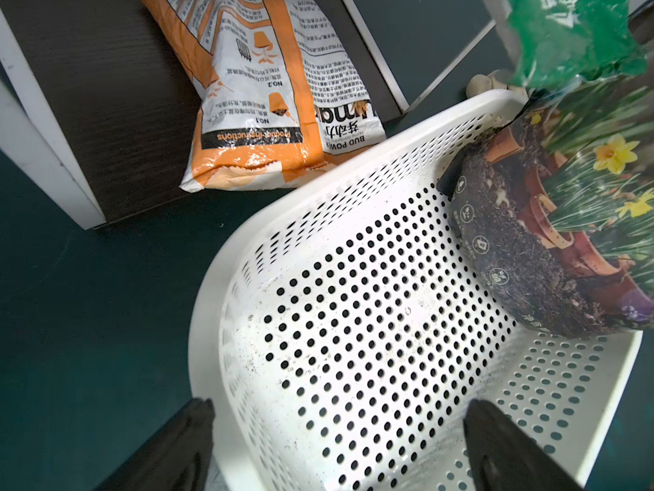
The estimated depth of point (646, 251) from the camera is 19 centimeters.
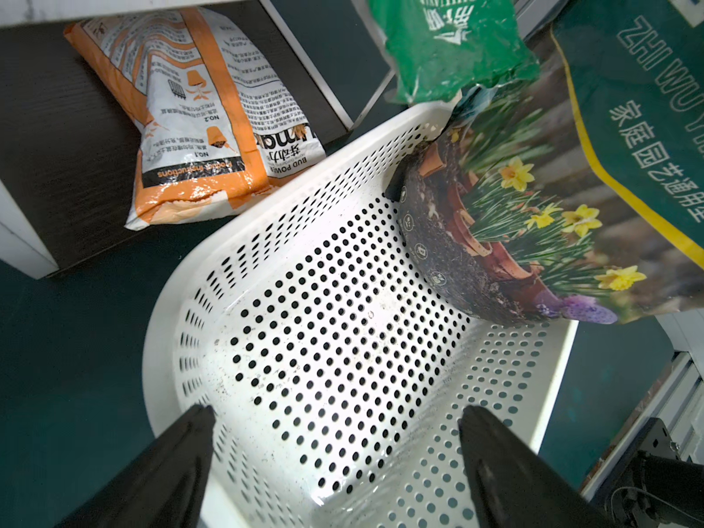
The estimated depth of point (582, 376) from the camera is 40 centimeters.
